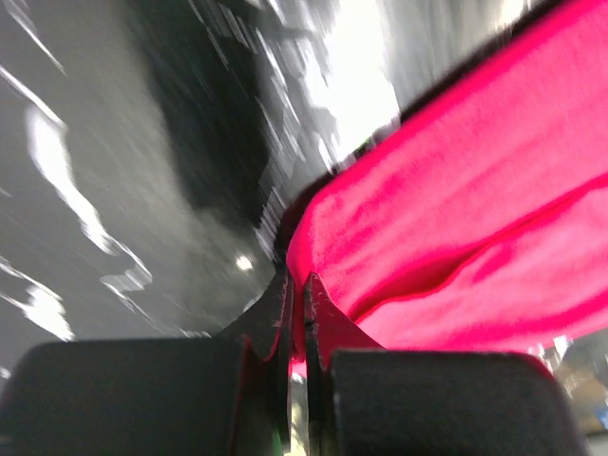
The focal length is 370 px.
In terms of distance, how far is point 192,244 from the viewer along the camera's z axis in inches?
5.37

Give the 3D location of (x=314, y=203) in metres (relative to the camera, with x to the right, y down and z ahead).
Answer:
(0.003, -0.010, 0.129)

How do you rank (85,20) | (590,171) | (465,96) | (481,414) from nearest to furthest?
(481,414)
(85,20)
(465,96)
(590,171)

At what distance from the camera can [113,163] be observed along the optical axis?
0.366ft

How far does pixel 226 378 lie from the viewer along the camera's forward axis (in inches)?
1.29

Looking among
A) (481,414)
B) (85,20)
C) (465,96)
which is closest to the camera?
(481,414)

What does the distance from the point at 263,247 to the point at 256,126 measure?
0.161 ft

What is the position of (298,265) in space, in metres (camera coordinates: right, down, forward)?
(-0.003, 0.013, 0.140)

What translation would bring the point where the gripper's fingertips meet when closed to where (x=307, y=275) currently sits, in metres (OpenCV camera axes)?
(0.003, -0.003, -0.011)

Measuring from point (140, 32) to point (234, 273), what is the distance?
0.09 m

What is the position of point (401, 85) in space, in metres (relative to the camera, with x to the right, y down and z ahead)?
(0.028, -0.043, 0.109)

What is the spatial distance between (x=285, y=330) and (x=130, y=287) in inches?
3.48

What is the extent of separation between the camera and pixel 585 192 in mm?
140

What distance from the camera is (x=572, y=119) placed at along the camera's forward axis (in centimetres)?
11.9

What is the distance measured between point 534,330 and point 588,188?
8.6cm

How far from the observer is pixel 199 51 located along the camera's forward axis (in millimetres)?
95

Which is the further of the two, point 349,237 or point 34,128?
point 349,237

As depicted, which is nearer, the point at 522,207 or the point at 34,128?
the point at 34,128

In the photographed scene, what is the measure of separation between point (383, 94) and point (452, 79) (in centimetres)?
2.1

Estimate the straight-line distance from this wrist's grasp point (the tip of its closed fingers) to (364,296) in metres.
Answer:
0.03

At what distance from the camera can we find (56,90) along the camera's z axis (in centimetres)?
9.6

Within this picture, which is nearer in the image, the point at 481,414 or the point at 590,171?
the point at 481,414

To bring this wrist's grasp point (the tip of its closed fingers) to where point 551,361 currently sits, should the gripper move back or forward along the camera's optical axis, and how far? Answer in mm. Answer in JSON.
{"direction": "forward", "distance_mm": 100}

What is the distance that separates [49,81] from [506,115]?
0.430ft

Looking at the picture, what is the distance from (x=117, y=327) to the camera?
160mm

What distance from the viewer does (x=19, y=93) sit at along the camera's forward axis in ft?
0.31

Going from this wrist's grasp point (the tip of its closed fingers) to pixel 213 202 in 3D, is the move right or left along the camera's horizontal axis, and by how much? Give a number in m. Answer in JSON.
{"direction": "left", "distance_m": 0.029}
